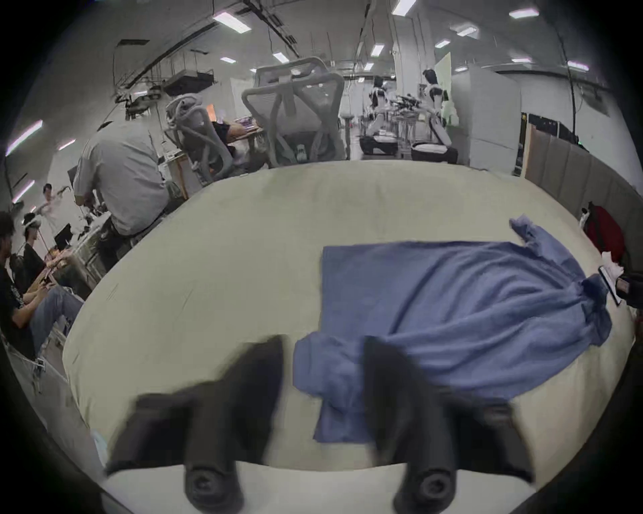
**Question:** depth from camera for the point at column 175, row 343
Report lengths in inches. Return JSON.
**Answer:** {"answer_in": 8.1}

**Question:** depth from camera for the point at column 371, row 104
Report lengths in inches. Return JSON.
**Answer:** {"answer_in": 104.7}

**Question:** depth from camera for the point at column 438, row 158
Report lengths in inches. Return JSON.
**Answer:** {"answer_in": 84.6}

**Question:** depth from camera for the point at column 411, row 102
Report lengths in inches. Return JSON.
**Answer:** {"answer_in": 71.9}

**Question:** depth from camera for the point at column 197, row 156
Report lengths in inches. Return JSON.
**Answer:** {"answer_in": 43.5}

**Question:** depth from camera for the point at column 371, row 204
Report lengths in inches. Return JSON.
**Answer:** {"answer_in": 17.8}

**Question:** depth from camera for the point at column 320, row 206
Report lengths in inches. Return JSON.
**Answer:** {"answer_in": 18.6}

